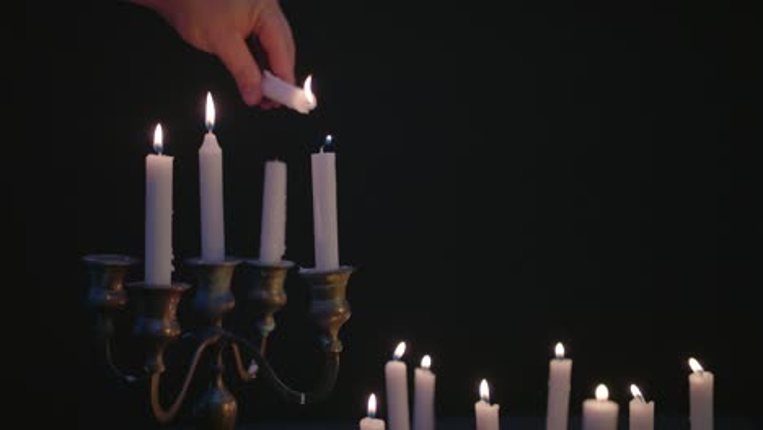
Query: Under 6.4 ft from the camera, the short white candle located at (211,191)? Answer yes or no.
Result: Yes
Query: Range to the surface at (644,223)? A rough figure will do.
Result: The surface at (644,223) sits about 5 ft away.
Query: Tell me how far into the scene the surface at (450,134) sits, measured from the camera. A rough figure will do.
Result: I'd estimate 5 ft.
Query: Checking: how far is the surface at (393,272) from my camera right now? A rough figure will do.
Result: About 5 ft from the camera.
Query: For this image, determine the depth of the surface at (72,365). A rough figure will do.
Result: 4 ft.
